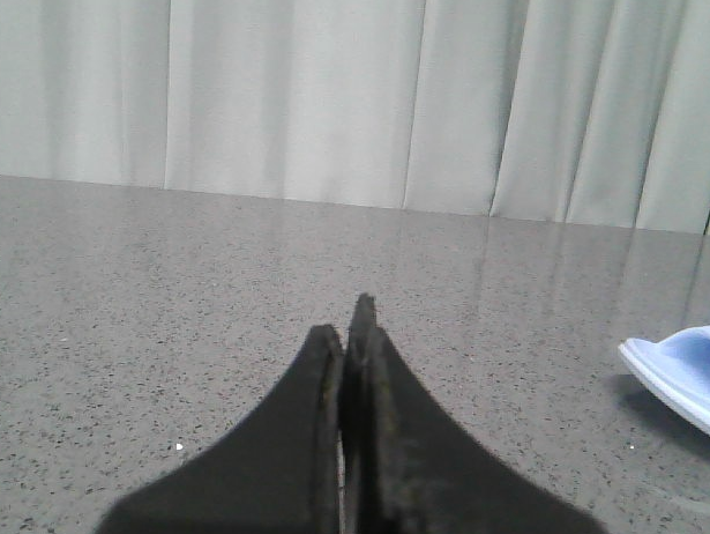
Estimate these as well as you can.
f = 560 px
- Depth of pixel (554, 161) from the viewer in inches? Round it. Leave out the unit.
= 29
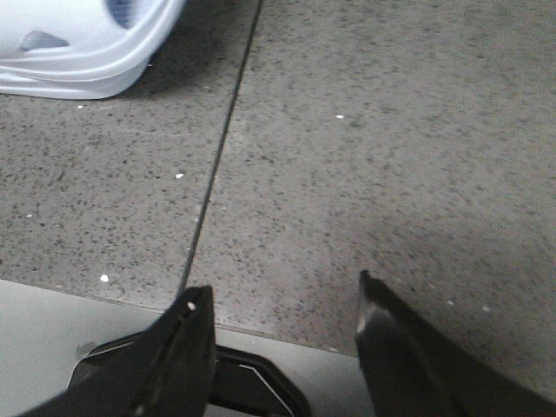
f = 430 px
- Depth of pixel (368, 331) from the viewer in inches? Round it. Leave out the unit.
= 4
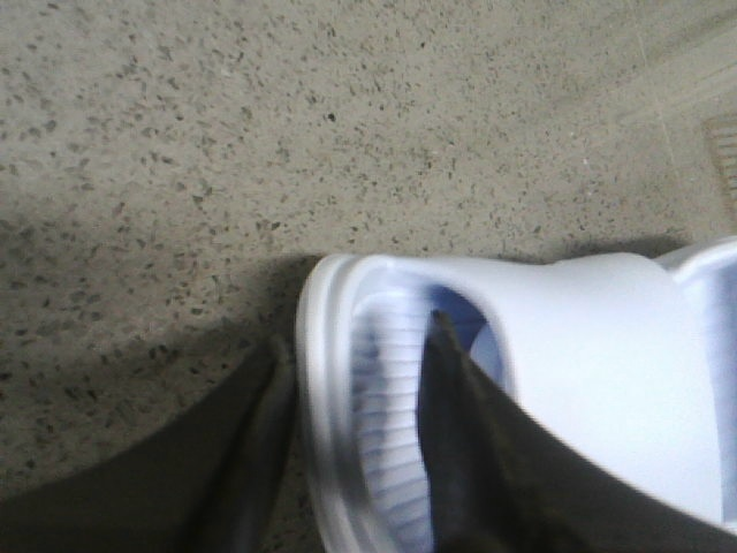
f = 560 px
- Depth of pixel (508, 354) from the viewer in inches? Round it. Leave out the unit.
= 6
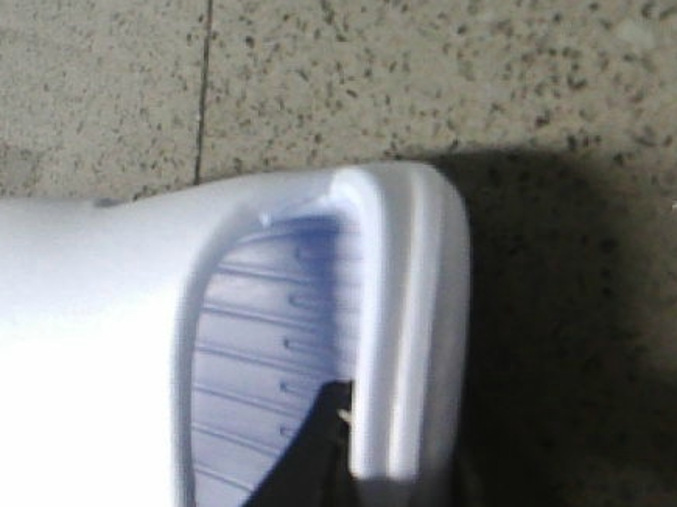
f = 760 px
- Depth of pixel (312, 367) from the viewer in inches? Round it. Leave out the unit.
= 6
